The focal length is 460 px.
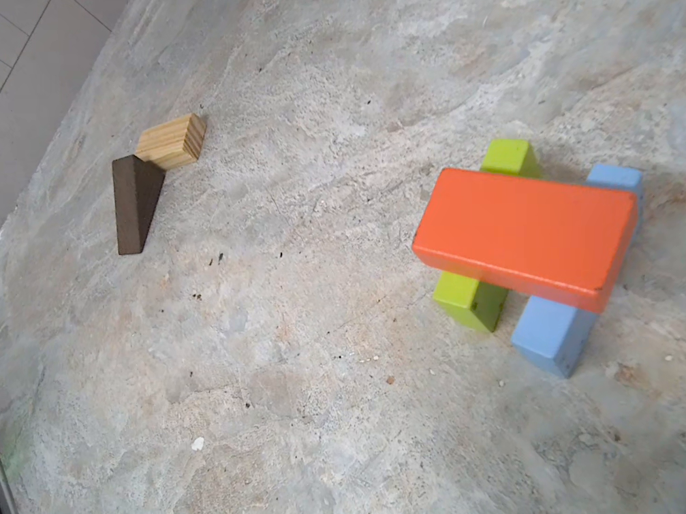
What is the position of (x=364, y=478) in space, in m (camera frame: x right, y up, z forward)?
(0.009, -0.086, 0.179)

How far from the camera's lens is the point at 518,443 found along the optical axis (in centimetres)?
15.2

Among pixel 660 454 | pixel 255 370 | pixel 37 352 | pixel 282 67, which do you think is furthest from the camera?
pixel 37 352

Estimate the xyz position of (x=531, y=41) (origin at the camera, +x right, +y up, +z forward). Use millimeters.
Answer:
(85, 89, 217)

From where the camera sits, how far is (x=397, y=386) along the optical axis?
0.613 feet

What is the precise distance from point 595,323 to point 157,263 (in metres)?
0.274

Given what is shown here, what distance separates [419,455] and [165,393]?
0.167 m

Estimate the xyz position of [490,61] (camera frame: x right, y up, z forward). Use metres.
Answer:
(0.070, 0.084, 0.226)

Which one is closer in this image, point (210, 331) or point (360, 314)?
point (360, 314)

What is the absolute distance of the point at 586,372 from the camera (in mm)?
150

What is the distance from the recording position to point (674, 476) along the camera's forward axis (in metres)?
0.125

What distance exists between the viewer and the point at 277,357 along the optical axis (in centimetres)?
23.0

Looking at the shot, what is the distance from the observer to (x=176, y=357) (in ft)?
0.898

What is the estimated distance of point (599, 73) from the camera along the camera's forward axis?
0.629 feet

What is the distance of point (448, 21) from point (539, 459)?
20.6 cm

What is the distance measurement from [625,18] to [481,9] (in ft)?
0.230

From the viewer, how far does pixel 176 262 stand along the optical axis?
12.24 inches

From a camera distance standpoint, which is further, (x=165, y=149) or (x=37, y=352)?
(x=37, y=352)

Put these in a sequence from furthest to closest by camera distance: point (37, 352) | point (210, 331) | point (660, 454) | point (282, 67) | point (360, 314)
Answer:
point (37, 352) → point (282, 67) → point (210, 331) → point (360, 314) → point (660, 454)

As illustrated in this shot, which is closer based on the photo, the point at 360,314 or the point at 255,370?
the point at 360,314

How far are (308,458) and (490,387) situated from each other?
0.283 ft

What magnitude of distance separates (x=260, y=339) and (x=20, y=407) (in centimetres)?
24.8

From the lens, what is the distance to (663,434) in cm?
13.1
